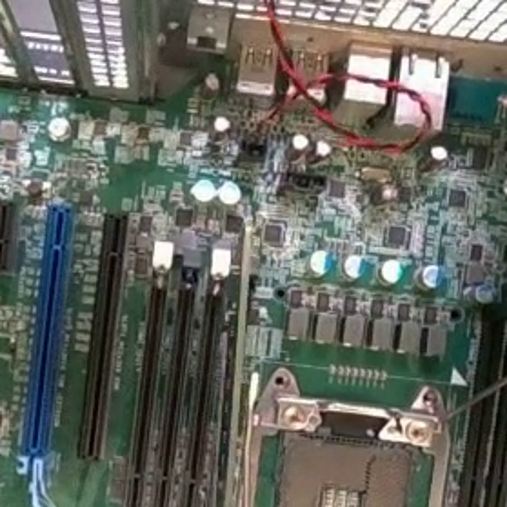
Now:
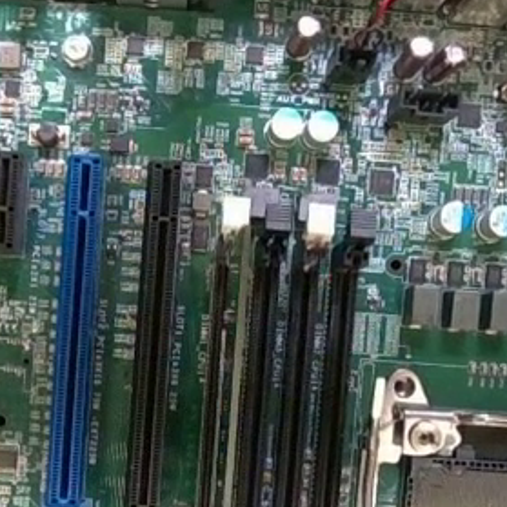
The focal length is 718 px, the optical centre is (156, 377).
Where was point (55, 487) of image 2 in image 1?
[28, 441]
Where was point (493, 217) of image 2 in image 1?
[347, 263]
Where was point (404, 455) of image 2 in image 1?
[279, 430]
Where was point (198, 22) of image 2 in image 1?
[147, 113]
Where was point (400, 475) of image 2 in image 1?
[277, 444]
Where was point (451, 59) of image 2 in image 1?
[320, 151]
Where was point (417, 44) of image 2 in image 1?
[297, 140]
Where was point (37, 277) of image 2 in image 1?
[22, 289]
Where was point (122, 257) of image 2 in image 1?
[84, 278]
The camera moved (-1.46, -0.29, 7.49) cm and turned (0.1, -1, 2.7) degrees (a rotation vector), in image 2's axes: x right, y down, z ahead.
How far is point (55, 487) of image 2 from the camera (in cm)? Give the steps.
Same point in image 1: (28, 441)
Lens distortion: small
With the camera's turn undone = (28, 441) rotated by (-0.1, 1, -2.7) degrees = (44, 448)
Shift in y = 448 - 487 = -39 px
Pixels from centre = 448 - 377 = 71 px
Depth = (focal length * move down - pixels from centre * move ahead) / shift = (718 * (-0.29) - 71 * 7.49) / (-39) = (-208.22 - 531.79) / (-39) = -740.01 / (-39) = 19.0 cm
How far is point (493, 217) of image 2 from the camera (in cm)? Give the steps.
Same point in image 1: (347, 263)
Lens distortion: small
With the camera's turn undone = (347, 263) rotated by (-0.1, 1, -2.7) degrees = (355, 255)
Shift in x = 355 - 493 = -138 px
Pixels from centre = 355 - 156 = 199 px
Depth = (focal length * move right - pixels from centre * move ahead) / shift = (718 * (-1.46) - 199 * 7.49) / (-138) = (-1048.28 - 1490.51) / (-138) = -2538.79 / (-138) = 18.4 cm
